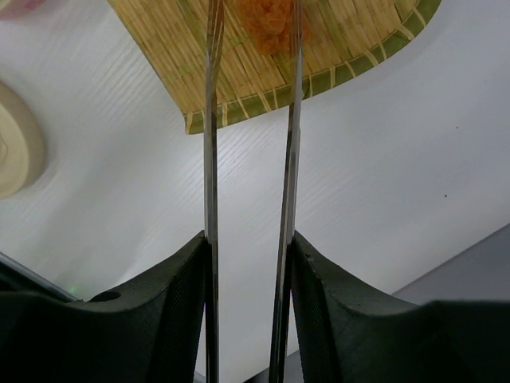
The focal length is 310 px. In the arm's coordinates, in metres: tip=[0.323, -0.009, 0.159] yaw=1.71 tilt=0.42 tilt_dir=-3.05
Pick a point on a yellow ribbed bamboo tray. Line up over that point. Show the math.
Yellow ribbed bamboo tray: at (356, 33)
Spot straight below the gripper: (245, 145)
Gap right in the image ≈ 0.078 m
Gap up in the image ≈ 0.091 m
Image right, in the arm's axes = (cos(yaw), sin(yaw)) = (cos(1.71), sin(1.71)) = (-0.139, 0.990)
Image up, in the arm's axes = (-sin(yaw), cos(yaw)) = (-0.990, -0.139)
Move = gap right * image right + gap up * image up = 0.078 * (-0.139, 0.990) + 0.091 * (-0.990, -0.139) = (-0.101, 0.065) m
New position = tip + move = (0.323, -0.009) + (-0.101, 0.065) = (0.222, 0.056) m
Distance to move = sqrt((-0.101)^2 + 0.065^2) = 0.120 m
Already lined up (within 0.02 m)? 0.120 >= 0.02, so no
